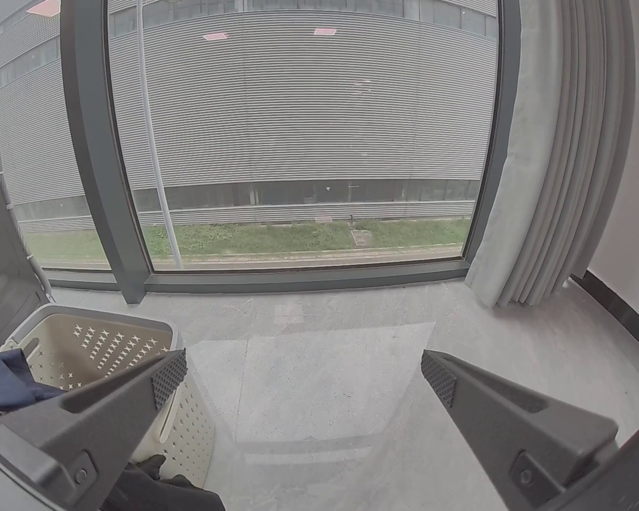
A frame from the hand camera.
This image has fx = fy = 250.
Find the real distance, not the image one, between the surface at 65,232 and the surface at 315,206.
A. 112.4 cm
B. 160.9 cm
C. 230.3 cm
A.
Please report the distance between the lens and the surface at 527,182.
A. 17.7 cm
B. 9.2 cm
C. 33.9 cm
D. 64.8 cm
D.
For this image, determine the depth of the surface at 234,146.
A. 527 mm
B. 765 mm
B.
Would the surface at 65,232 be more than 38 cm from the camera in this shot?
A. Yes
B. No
A.
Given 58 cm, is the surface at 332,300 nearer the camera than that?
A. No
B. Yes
A.
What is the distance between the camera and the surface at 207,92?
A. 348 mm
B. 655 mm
B.
